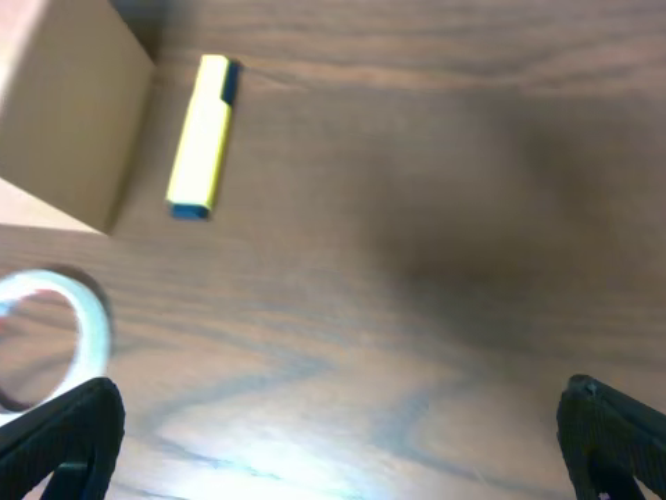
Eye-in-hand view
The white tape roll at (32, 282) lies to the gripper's left.
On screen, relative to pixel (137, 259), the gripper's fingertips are lower.
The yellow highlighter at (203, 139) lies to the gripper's left.
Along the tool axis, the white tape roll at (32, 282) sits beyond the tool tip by 175 millimeters.
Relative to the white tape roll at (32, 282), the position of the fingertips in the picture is lower.
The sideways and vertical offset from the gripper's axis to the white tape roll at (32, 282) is 193 millimeters to the left and 66 millimeters down.
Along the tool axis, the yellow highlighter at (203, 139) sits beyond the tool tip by 223 millimeters.
